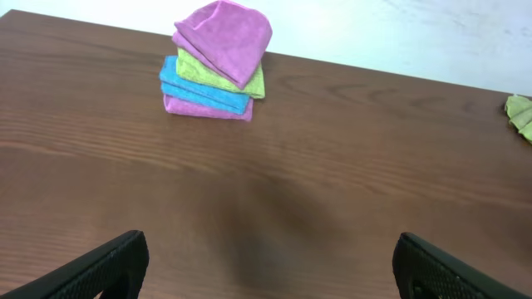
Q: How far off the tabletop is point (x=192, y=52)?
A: 9.3 centimetres.
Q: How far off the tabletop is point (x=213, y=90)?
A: 5.4 centimetres.
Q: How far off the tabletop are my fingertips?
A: 27.2 centimetres.
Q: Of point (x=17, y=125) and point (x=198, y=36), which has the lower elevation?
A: Point (x=17, y=125).
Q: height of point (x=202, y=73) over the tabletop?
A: 7.8 centimetres.
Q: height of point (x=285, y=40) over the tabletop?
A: 2.0 centimetres.
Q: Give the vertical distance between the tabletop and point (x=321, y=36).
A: 4.4 centimetres.
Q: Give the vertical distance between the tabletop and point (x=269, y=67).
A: 0.0 centimetres.
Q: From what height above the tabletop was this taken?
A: 36.8 centimetres.
